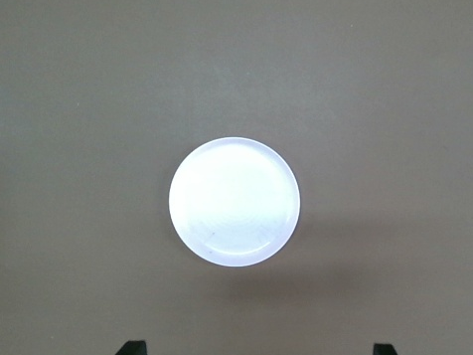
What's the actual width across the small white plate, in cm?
About 18.6 cm.

